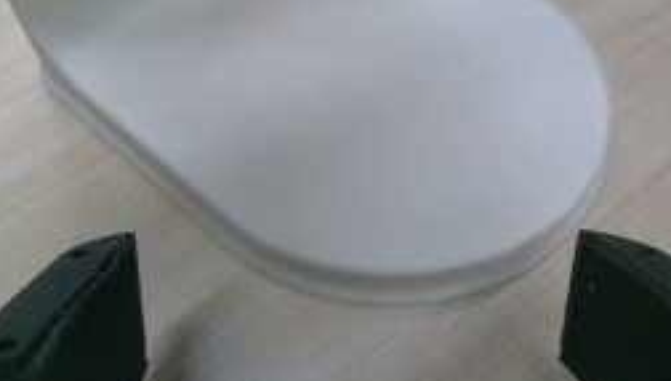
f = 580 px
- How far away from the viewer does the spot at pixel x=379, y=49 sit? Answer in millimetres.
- About 173 mm.
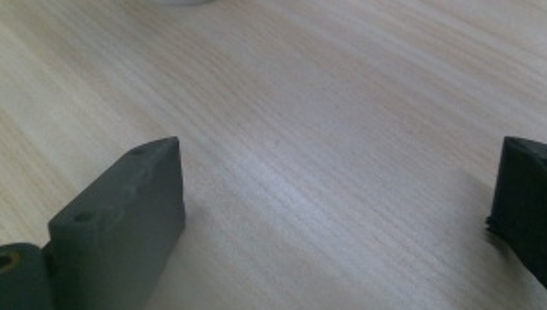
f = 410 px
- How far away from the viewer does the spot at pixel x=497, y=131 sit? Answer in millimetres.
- About 123 mm.
